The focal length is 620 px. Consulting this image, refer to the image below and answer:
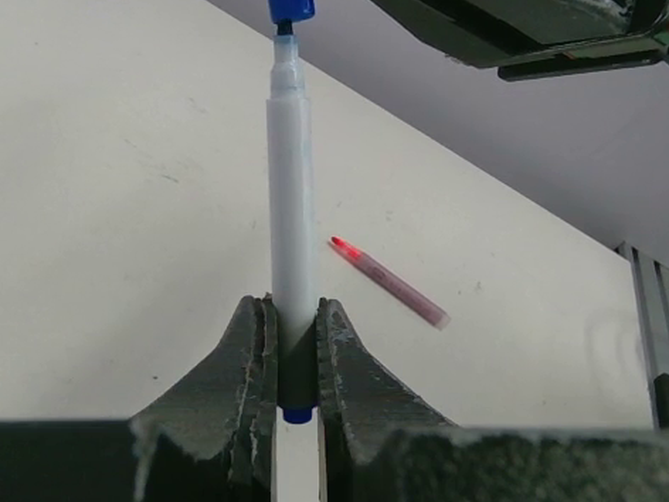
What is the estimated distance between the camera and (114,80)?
486mm

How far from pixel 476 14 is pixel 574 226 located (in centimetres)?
63.1

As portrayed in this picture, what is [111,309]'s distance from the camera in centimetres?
33.5

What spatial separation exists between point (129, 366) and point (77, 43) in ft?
1.033

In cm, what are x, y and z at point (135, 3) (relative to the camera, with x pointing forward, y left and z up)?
(58.8, 19.5, 24.2)

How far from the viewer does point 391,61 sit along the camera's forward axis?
68.0 centimetres

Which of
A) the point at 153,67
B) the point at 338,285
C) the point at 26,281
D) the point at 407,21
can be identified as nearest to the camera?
the point at 407,21

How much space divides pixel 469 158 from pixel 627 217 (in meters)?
0.188

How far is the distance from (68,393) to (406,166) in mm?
394

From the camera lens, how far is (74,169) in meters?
0.397

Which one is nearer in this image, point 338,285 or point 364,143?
point 338,285

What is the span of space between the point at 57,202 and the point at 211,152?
0.456 feet

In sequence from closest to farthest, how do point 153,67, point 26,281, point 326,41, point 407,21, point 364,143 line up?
point 407,21 < point 26,281 < point 153,67 < point 364,143 < point 326,41

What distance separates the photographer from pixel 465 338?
46.0 centimetres

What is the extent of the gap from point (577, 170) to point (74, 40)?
1.737ft

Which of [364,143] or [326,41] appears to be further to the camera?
[326,41]

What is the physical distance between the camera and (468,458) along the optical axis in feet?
0.115

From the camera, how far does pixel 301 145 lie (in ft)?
0.428

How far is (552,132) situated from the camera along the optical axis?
26.65 inches

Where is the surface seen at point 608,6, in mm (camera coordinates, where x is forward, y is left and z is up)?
(129, -57, 51)

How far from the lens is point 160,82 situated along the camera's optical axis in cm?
51.1

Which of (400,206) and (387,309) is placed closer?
(387,309)

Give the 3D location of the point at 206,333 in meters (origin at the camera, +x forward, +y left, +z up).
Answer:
(0.355, 0.075, -0.048)
